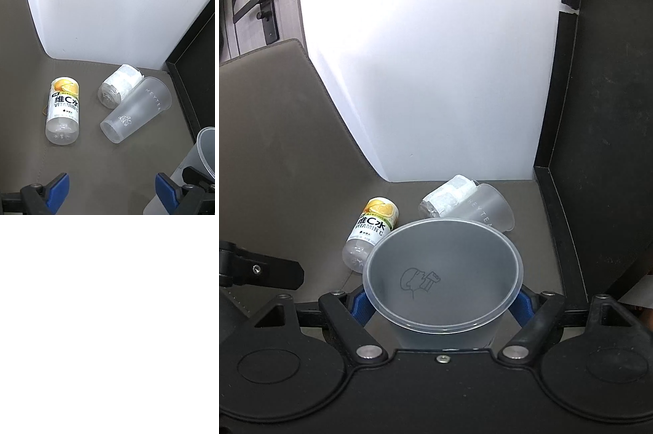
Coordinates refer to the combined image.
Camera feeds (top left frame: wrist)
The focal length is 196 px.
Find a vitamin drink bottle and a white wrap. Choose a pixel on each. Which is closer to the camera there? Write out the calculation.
Vitamin drink bottle: at (63, 110), depth ~ 29.8 cm
White wrap: at (119, 85), depth ~ 35.4 cm
Comparison: 29.8 < 35.4
Closer: vitamin drink bottle
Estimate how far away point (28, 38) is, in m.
0.33
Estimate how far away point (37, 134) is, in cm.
31.2
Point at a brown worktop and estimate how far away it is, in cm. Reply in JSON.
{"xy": [104, 164], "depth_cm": 30.6}
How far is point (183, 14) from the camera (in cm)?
35.6
